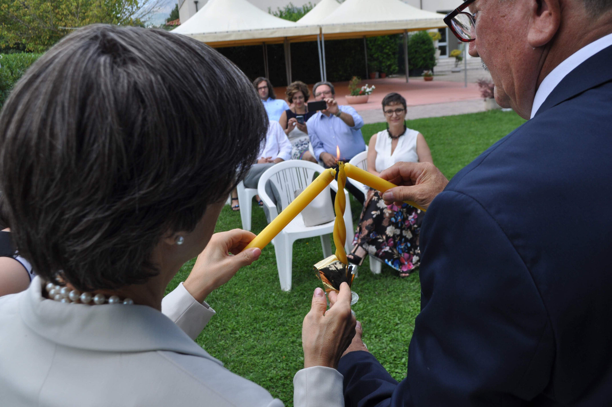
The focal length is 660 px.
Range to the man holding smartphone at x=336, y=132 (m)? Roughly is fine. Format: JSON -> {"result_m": 4.5}
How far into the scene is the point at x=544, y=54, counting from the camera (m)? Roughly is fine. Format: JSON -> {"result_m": 1.4}
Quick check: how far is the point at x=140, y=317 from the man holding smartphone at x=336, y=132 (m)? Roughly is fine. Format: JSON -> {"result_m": 3.4}
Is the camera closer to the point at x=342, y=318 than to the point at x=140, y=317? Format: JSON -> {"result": false}
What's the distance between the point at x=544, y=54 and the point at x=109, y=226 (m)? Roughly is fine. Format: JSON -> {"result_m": 1.0}
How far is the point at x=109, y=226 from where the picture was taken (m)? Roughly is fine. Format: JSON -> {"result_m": 1.3}
